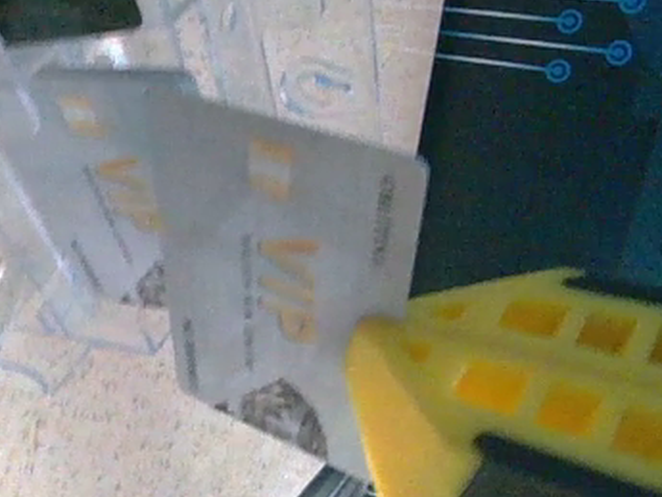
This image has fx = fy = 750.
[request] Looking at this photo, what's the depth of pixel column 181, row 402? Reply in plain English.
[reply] The camera is separated from pixel column 181, row 402 by 0.355 meters.
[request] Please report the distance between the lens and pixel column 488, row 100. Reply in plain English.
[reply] Seen from the camera, pixel column 488, row 100 lies at a depth of 0.642 meters.
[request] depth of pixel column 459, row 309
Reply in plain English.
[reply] Pixel column 459, row 309 lies at roughly 0.139 meters from the camera.
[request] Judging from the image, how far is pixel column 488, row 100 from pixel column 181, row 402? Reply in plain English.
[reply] As the crow flies, pixel column 488, row 100 to pixel column 181, row 402 is 0.400 meters.
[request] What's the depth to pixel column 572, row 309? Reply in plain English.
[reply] The picture puts pixel column 572, row 309 at a depth of 0.137 meters.
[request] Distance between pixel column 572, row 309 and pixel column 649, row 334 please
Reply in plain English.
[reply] The segment joining pixel column 572, row 309 and pixel column 649, row 334 has a length of 0.013 meters.
